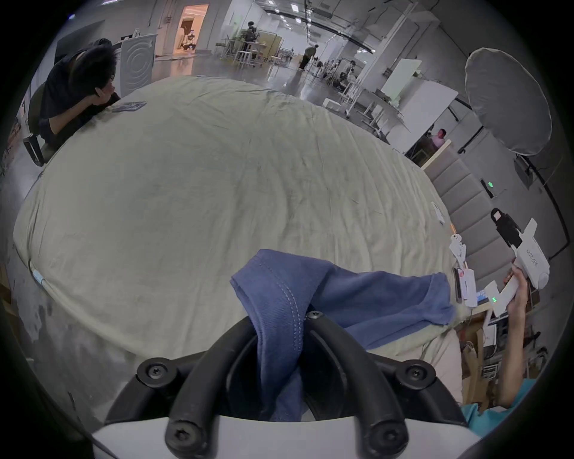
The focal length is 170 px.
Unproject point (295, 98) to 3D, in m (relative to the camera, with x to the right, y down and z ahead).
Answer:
(0.044, -0.730, 0.762)

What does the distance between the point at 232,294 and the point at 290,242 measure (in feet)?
0.422

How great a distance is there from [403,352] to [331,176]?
0.472 meters

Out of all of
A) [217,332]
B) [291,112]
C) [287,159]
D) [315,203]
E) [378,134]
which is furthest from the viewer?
[378,134]

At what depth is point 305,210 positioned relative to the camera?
1.110ft

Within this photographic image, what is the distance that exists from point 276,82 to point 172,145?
3903 millimetres

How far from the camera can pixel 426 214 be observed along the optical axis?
62.2 centimetres

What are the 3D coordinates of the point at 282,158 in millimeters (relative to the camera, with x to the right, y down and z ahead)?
(-13, -179, 400)

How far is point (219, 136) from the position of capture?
14.61 inches

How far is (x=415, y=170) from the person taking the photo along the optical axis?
94.9 centimetres

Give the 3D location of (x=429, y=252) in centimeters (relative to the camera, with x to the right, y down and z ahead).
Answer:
(52.4, 8.4, 48.0)

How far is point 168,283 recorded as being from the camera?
187 millimetres

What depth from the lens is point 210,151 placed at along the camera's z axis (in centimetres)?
33.3

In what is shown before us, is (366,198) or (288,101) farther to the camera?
(288,101)

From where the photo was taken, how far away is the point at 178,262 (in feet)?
0.679

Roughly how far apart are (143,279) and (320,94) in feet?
15.519

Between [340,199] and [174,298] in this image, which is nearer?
[174,298]

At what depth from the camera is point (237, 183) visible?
31.3 cm

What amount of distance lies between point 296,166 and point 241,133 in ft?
0.593

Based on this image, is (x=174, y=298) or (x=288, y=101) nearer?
(x=174, y=298)

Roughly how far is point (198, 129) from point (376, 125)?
14.522 ft

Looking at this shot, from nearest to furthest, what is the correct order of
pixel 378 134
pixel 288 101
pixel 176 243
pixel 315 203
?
pixel 176 243 < pixel 315 203 < pixel 288 101 < pixel 378 134

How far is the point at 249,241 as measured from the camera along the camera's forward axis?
0.263m
